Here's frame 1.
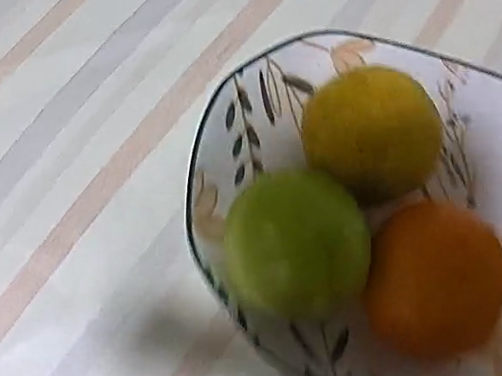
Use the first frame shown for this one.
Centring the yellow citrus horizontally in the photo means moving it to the left.
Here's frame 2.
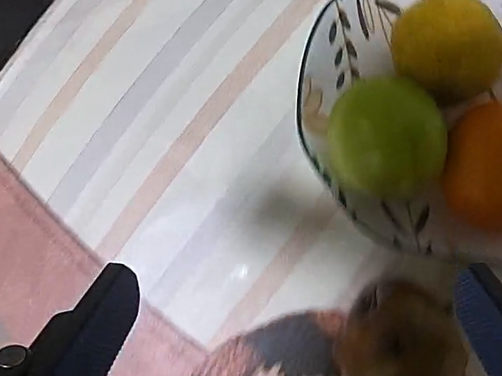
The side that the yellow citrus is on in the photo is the right.
